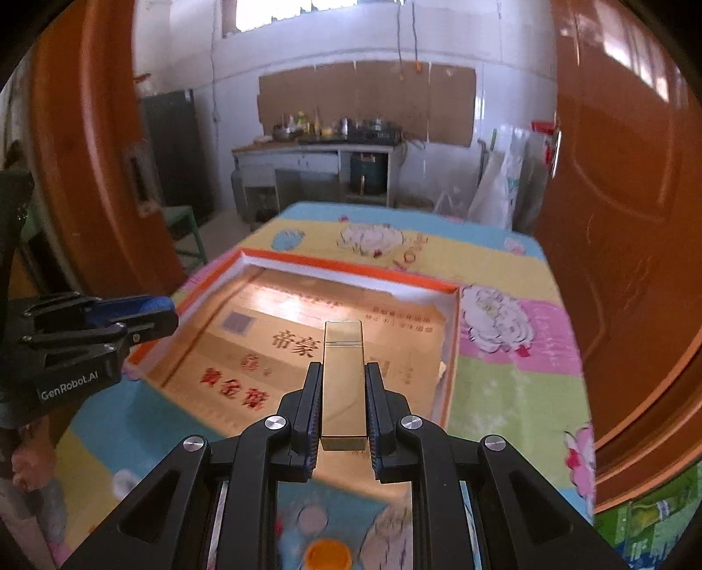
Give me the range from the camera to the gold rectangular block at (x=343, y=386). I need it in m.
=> 0.104 meters
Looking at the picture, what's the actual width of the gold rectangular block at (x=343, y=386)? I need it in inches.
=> 0.7 inches
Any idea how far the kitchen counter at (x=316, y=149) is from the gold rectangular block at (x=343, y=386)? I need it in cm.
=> 175.7 centimeters
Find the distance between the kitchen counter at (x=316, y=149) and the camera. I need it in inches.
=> 60.5 inches
